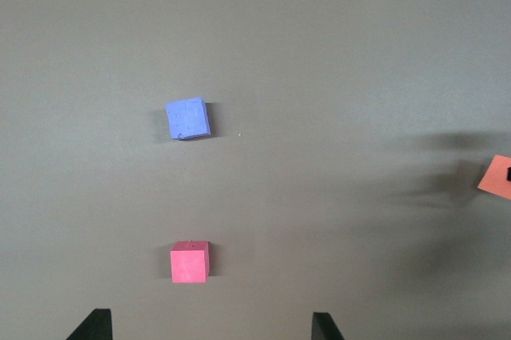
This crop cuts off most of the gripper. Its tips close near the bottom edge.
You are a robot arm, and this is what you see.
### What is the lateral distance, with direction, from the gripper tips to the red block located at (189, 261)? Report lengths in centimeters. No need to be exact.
Probably 7 cm to the left.

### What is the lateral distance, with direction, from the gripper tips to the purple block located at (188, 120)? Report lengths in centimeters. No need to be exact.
Probably 6 cm to the left.

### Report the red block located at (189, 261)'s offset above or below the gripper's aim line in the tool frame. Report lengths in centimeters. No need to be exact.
It's 8 cm down.

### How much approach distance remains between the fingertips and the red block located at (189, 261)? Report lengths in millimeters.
425 mm ahead.

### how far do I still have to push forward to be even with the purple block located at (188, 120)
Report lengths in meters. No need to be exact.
Around 0.41 m to go.

